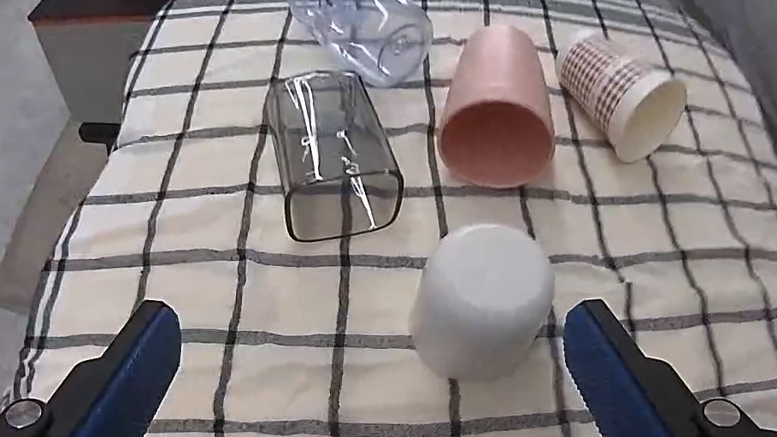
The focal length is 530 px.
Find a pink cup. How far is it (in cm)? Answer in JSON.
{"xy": [494, 136], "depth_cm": 32.7}
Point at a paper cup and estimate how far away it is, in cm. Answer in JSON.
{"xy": [636, 102], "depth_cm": 31.9}
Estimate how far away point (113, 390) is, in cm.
7.5
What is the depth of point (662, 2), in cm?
52.1
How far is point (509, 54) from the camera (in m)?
0.332
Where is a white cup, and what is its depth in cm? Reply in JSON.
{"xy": [485, 294], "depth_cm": 22.1}
